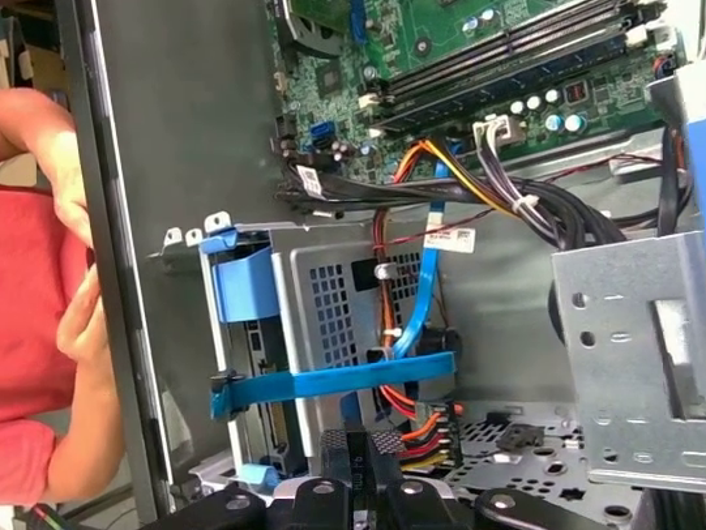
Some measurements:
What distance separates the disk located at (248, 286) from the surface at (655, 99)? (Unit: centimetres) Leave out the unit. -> 15.6
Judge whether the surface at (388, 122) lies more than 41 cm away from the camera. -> nope
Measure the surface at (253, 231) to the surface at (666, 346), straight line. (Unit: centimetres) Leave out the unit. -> 15.7
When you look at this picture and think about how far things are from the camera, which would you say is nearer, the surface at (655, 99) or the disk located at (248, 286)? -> surface at (655, 99)
